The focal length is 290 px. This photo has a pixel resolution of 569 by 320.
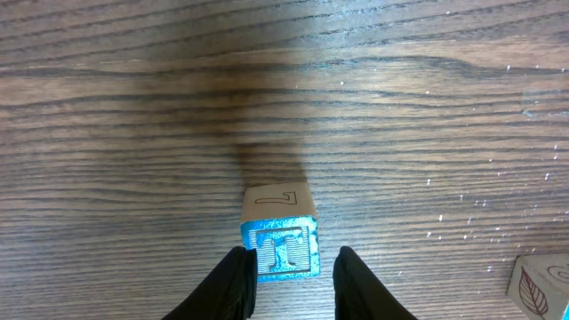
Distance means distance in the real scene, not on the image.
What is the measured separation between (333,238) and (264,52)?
96 millimetres

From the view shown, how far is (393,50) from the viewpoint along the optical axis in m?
0.12

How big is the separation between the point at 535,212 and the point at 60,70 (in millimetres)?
232

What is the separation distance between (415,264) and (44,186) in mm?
191

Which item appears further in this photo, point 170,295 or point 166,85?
point 170,295

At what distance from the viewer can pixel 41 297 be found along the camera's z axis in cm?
15.5

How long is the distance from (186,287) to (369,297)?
126mm

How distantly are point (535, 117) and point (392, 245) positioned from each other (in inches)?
3.51

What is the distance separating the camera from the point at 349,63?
0.12m

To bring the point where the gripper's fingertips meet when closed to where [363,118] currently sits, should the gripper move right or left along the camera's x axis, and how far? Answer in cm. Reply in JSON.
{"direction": "right", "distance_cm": 3.5}

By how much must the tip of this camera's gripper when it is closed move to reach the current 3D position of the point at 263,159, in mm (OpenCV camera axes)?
(-9, -34, 37)

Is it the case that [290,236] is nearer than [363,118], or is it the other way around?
[290,236]

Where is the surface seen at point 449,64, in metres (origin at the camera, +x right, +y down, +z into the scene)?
(0.069, -0.040, 0.120)

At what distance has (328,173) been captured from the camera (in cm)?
13.6

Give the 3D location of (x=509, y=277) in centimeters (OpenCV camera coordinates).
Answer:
(12.8, 6.7, 16.3)

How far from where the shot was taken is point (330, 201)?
0.14 m

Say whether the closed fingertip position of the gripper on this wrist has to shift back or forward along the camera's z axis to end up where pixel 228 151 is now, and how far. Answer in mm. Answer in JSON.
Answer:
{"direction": "forward", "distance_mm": 35}

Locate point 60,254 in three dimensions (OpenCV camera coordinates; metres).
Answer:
(-0.115, 0.048, 0.147)

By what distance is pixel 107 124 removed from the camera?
0.12 metres

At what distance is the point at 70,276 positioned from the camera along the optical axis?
15.2 cm

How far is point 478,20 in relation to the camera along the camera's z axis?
115 mm

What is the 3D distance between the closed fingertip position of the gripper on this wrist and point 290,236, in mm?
13

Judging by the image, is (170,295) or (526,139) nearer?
(526,139)

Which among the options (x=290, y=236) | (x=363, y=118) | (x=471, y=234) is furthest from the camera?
(x=471, y=234)

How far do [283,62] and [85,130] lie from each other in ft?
0.30

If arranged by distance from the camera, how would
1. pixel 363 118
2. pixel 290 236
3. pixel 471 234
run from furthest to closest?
pixel 471 234, pixel 363 118, pixel 290 236

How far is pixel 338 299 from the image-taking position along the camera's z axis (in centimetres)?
8.9
